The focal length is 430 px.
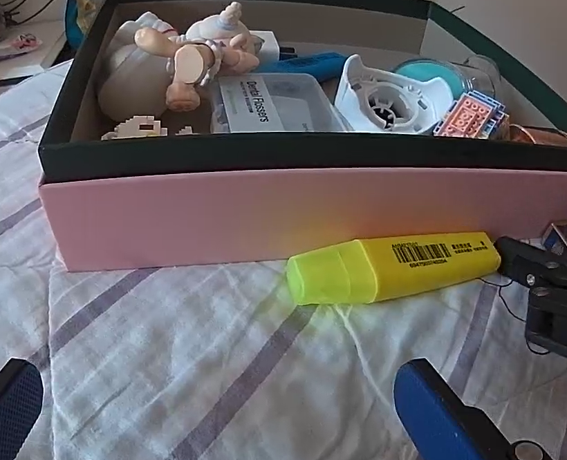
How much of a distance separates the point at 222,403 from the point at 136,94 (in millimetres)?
152

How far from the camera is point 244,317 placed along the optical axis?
0.498 feet

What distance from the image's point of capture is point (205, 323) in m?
0.147

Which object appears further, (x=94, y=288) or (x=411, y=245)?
(x=411, y=245)

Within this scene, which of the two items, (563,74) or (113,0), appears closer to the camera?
(113,0)

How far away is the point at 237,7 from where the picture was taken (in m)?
0.197

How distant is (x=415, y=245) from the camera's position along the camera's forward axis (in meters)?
0.173

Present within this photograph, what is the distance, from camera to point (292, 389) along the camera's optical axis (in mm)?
135

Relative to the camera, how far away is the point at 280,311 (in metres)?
0.156

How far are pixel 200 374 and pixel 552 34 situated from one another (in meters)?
2.012

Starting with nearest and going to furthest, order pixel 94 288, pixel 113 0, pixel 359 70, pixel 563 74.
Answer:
1. pixel 94 288
2. pixel 359 70
3. pixel 113 0
4. pixel 563 74

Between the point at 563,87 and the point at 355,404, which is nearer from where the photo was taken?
the point at 355,404

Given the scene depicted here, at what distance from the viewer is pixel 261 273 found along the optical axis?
16.7cm

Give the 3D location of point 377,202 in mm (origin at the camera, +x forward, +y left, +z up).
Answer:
(163, -37, 11)

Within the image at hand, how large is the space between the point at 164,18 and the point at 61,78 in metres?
0.095

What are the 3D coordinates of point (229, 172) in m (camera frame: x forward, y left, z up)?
(0.139, 0.018, 0.019)

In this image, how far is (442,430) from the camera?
84mm

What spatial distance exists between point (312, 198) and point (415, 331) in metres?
0.066

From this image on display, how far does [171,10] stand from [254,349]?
27.4 cm

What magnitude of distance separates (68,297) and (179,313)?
1.72 inches

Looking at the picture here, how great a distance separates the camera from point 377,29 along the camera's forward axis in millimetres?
346

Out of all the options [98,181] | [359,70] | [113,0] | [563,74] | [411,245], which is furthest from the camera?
[563,74]

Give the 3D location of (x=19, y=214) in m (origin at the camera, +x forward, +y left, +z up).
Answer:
(0.168, 0.120, 0.008)
